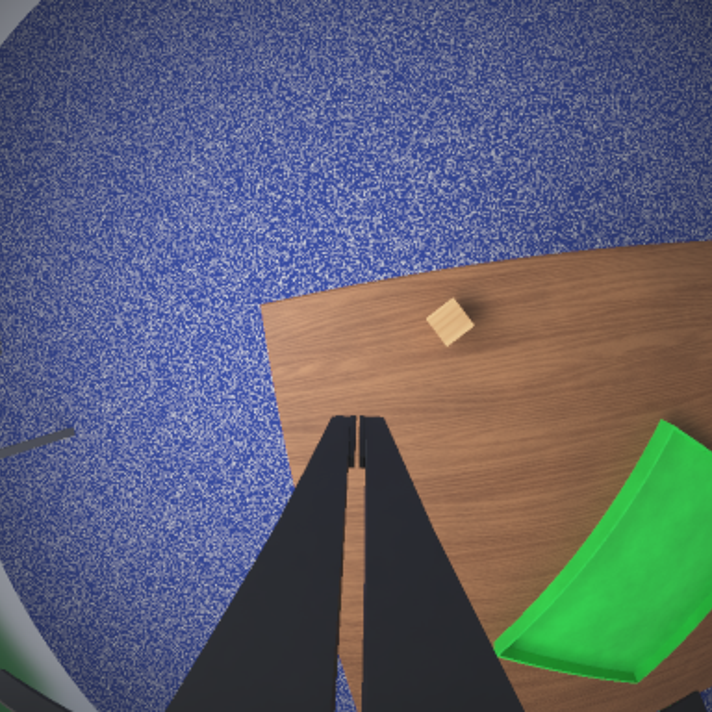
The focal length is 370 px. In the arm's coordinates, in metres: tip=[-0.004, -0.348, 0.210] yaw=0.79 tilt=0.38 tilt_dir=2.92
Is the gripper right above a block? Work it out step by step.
Block: at (449, 321)
Spot straight below the gripper: (406, 361)
Offset right in the picture ≈ 0.029 m
Offset up in the picture ≈ 0.029 m
Picture right, in the arm's axes = (cos(yaw), sin(yaw)) = (cos(0.79), sin(0.79)) = (0.704, 0.710)
Picture up, in the arm's axes = (-sin(yaw), cos(yaw)) = (-0.710, 0.704)
Move = offset right × picture right + offset up × picture up = 0.029 × (0.704, 0.710) + 0.029 × (-0.710, 0.704) = (0.000, 0.041) m
Target = tip + move = (-0.004, -0.348) + (0.000, 0.041) = (-0.004, -0.307) m
Length of the move = √(0.000² + 0.041²) = 0.041 m
Lined up (within 0.02 m)? 0.041 ≥ 0.02, so no
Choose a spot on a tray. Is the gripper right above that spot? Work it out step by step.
Tray: at (646, 566)
Spot straight below the gripper: (406, 361)
Offset right in the picture ≈ 0.244 m
Offset up in the picture ≈ -0.181 m
Picture right, in the arm's axes = (cos(yaw), sin(yaw)) = (cos(0.79), sin(0.79)) = (0.704, 0.710)
Picture up, in the arm's axes = (-sin(yaw), cos(yaw)) = (-0.710, 0.704)
Move = offset right × picture right + offset up × picture up = 0.244 × (0.704, 0.710) + (-0.181) × (-0.710, 0.704) = (0.300, 0.046) m
Target = tip + move = (-0.004, -0.348) + (0.300, 0.046) = (0.296, -0.302) m
Length of the move = √(0.300² + 0.046²) = 0.304 m
Lined up (within 0.02 m)? 0.304 ≥ 0.02, so no
